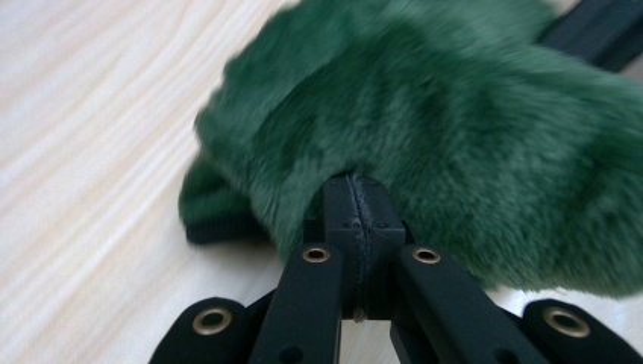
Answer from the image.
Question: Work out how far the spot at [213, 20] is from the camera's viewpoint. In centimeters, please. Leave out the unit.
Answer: 20.7

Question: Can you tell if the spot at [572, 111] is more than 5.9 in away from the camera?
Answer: Nope.

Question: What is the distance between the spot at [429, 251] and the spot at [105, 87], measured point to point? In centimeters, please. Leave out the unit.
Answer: 19.3

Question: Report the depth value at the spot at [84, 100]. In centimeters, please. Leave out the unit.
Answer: 17.7

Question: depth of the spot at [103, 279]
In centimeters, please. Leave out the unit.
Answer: 13.0

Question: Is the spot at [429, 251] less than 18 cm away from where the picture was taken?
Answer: Yep.

